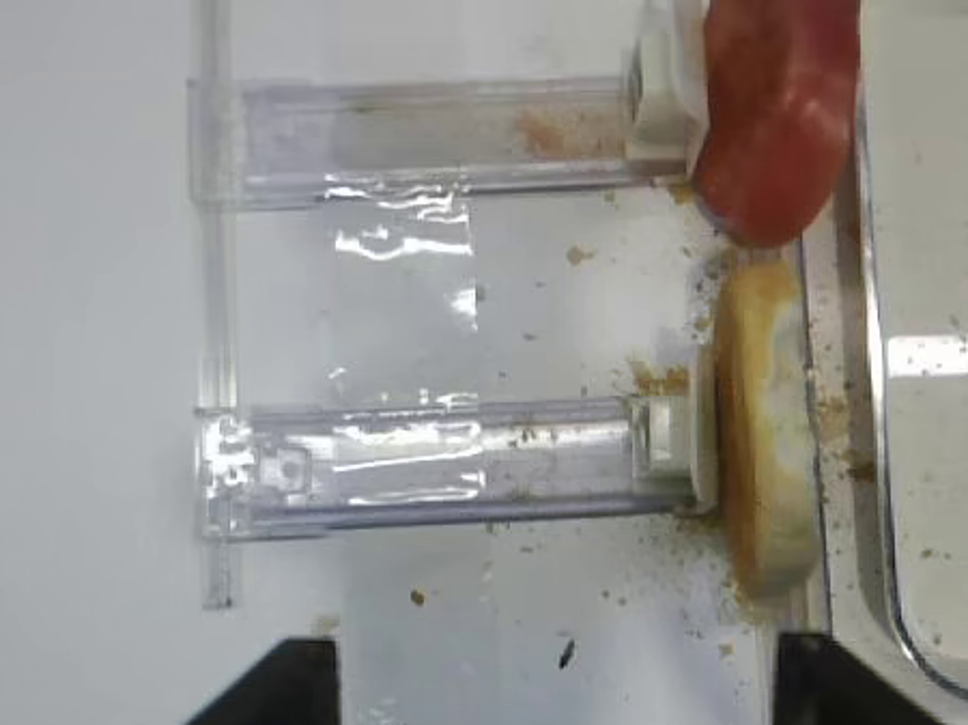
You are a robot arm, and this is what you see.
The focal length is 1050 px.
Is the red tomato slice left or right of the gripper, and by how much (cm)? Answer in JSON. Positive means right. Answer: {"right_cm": 6}
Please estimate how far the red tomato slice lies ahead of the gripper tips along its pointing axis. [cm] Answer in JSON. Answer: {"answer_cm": 19}
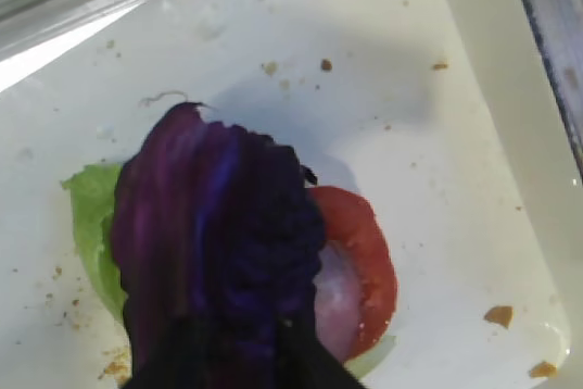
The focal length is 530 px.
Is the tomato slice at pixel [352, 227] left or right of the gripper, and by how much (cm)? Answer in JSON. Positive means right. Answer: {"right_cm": 3}
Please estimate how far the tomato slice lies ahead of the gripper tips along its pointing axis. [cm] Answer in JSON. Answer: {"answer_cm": 5}
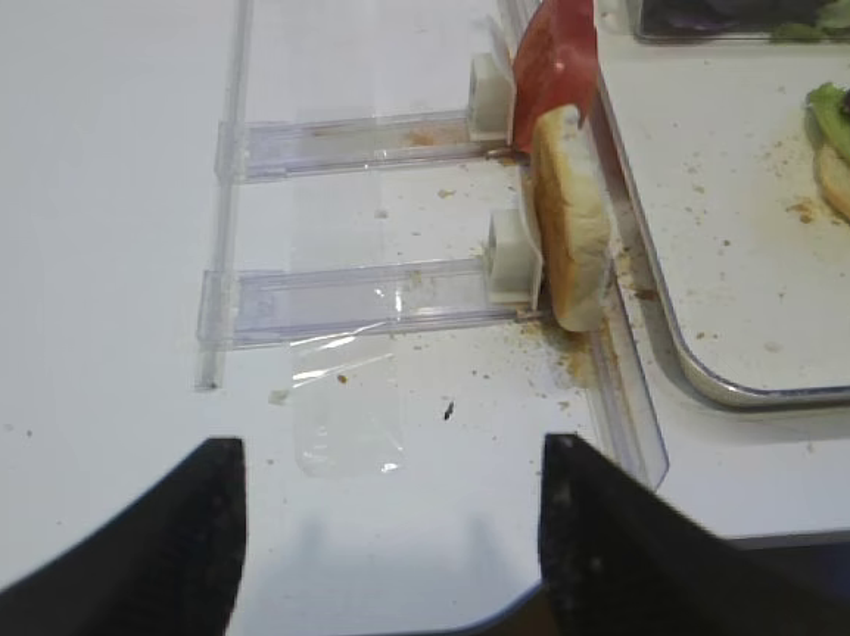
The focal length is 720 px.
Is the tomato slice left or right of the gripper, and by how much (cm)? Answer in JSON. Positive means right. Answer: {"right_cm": 8}
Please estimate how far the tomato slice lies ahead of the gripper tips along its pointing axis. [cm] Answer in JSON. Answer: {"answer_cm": 24}
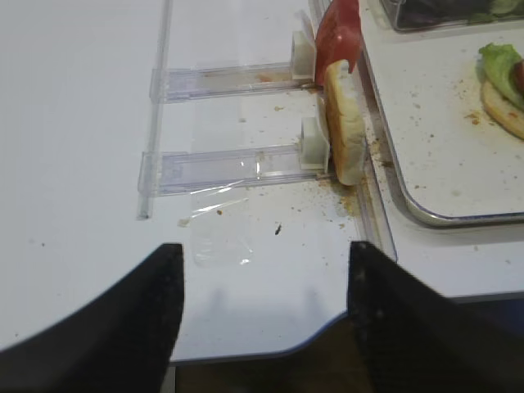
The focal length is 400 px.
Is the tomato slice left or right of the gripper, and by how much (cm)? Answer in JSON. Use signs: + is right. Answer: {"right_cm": 6}
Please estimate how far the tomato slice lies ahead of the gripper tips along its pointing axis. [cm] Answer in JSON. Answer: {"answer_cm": 24}
